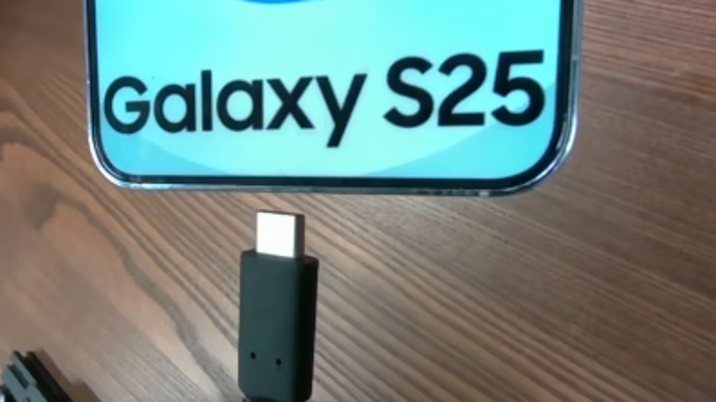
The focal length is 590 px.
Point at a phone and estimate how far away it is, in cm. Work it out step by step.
Location: (334, 42)
Edge pixels: (87, 47), (579, 47)
Size in the image = 579 - 87 = 492 px
Physical size ~ 6.8 cm
Distance = focal length * physical size / size in the image = 590 * 6.8 / 492 = 8.2 cm
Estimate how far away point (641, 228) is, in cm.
26.2
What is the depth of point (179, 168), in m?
0.087
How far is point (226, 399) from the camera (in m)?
0.371
